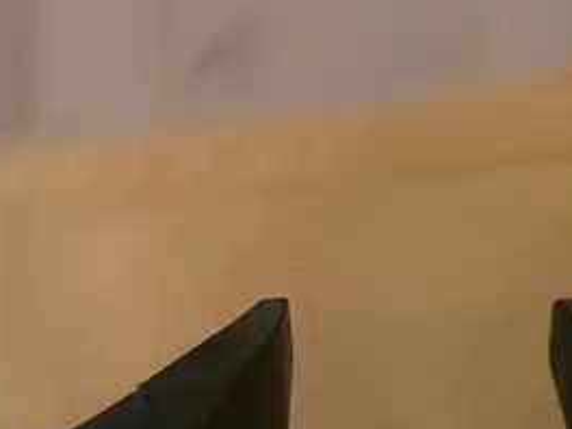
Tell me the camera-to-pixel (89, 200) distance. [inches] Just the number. 5.5
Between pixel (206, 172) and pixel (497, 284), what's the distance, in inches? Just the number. 2.3
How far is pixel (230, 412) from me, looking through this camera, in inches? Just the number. 2.9
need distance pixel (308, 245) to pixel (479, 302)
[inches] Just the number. 1.3
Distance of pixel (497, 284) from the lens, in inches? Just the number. 4.8
